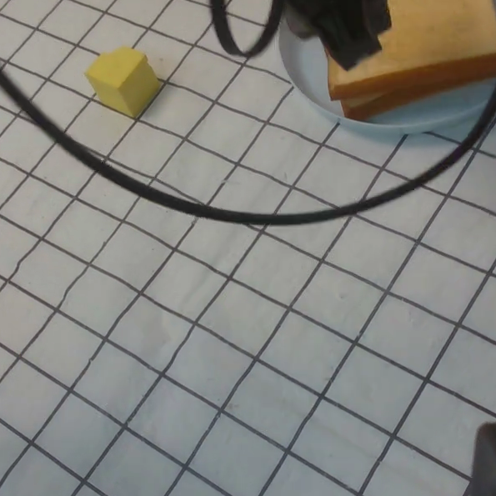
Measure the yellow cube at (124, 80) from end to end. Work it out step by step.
Physical size ≈ 4.9 cm
Edges: (100, 55), (147, 103)
Size in pixels = √((147 - 100)² + (103 - 55)²) = 67 px
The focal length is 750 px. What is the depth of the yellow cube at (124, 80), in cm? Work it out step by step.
Distance = focal length × physical size / size in pixels = 750 × 4.9 / 67 = 54.9 cm
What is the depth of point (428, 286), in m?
0.47
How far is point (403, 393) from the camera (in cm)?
44.4
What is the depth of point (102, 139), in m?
0.58
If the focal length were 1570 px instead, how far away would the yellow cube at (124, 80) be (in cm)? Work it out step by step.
Distance = focal length × physical size / size in pixels = 1570 × 4.9 / 67 = 114.8 cm
